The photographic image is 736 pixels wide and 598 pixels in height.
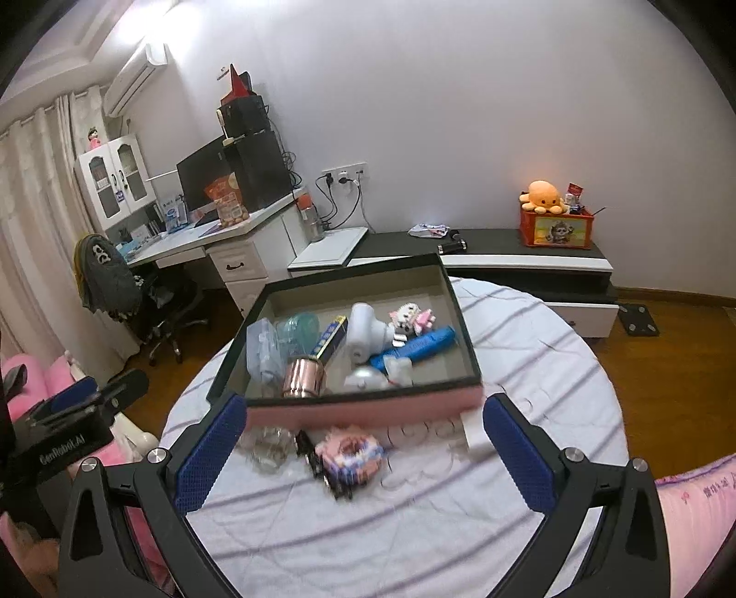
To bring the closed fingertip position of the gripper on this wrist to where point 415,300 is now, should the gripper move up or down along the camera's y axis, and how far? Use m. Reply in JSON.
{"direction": "up", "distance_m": 0.059}

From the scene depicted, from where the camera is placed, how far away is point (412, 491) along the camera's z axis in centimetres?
20.4

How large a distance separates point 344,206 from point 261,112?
0.688 metres

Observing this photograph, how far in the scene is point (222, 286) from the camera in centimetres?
223.5

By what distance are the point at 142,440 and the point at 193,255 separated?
3.330 ft

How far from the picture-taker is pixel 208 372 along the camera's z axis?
38.5cm

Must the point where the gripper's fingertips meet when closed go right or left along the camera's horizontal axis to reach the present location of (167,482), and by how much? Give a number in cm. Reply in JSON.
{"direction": "left", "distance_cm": 5.6}

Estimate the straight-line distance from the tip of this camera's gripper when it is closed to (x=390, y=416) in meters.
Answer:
0.134

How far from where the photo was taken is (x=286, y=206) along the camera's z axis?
1.310 m

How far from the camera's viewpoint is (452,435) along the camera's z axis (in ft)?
0.779

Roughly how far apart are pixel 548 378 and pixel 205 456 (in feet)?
0.992

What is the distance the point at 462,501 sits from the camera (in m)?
0.184

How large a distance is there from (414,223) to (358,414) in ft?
4.259

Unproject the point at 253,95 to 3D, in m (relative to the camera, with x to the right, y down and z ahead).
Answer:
(-0.536, -1.080, 1.004)

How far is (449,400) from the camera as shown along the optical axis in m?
0.231

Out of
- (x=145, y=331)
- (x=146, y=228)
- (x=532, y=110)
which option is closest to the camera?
(x=532, y=110)

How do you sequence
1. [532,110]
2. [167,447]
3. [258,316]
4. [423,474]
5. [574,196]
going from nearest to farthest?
[423,474] < [167,447] < [258,316] < [532,110] < [574,196]

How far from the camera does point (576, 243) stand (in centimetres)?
94.8

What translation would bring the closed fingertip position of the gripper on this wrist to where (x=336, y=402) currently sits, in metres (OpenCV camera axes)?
(-0.024, 0.040, 0.113)

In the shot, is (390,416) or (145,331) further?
(145,331)

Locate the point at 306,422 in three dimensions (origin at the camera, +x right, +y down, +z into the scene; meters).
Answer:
(-0.056, 0.105, 0.263)

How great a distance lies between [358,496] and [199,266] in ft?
8.129

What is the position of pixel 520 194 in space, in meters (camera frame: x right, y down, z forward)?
(0.749, -0.574, 1.107)

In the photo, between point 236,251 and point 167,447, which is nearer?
point 167,447

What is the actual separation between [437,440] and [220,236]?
3.969 feet

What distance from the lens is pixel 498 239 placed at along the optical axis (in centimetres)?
114.7

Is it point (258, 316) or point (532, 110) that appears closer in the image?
point (258, 316)
